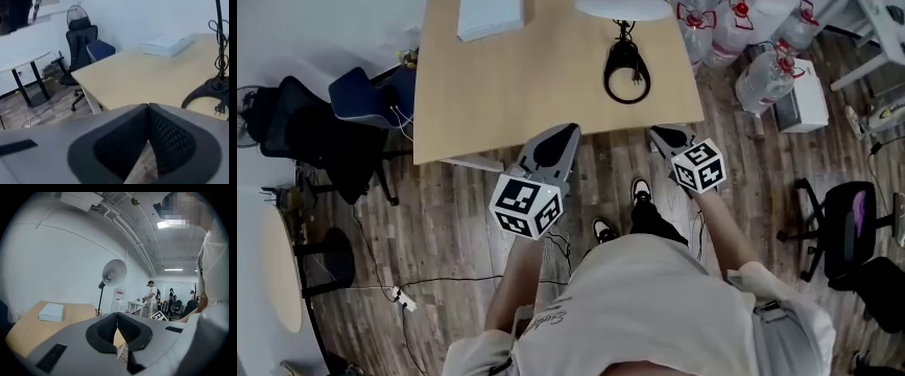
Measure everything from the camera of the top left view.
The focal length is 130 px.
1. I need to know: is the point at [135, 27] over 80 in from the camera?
nope
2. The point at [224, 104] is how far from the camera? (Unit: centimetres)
26 cm
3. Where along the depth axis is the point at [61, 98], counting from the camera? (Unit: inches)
86 in
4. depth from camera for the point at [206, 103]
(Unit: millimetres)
304 mm
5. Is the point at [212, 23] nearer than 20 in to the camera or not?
nope
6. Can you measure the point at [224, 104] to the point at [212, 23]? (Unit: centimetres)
88 cm
